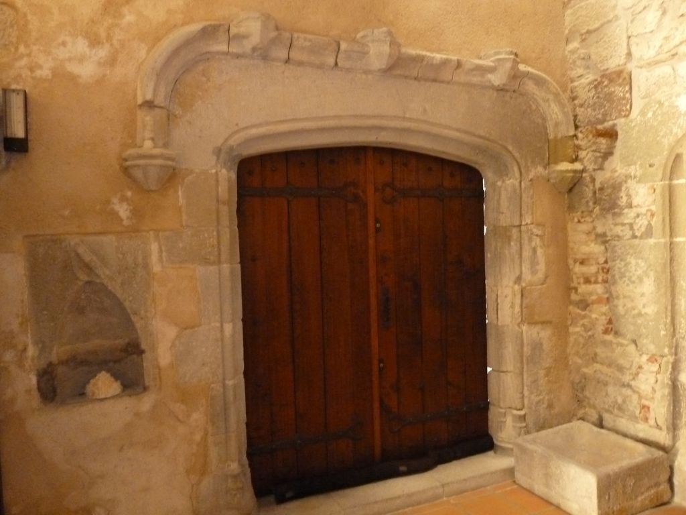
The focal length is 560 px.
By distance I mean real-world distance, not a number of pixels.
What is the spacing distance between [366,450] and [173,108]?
2.05 meters

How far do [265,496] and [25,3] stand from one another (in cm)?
246

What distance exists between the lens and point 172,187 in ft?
8.06

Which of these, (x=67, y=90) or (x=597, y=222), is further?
(x=597, y=222)

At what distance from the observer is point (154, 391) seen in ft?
8.05

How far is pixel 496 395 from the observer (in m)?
3.39

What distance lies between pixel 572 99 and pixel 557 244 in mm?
878

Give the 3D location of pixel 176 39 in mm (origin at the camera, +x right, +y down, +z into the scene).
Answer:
(-704, -922, 2389)

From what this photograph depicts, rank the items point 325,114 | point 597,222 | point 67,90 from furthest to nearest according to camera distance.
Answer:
point 597,222 → point 325,114 → point 67,90

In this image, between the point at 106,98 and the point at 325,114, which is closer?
the point at 106,98

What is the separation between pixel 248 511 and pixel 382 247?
4.89ft

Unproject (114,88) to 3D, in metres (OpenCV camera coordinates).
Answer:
(-0.95, -0.71, 2.36)

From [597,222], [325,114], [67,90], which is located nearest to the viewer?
[67,90]

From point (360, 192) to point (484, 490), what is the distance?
176cm

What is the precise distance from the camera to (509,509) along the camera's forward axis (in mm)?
2865

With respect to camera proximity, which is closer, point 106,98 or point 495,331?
point 106,98

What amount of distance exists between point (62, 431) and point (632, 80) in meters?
3.27

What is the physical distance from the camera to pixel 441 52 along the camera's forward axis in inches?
119

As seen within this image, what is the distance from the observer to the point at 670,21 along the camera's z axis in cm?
285

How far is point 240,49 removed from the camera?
8.36 ft

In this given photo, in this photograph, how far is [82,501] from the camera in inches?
92.2

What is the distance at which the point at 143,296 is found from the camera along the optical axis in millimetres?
2420

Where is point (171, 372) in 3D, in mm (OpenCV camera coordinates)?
(-755, 505, 2482)
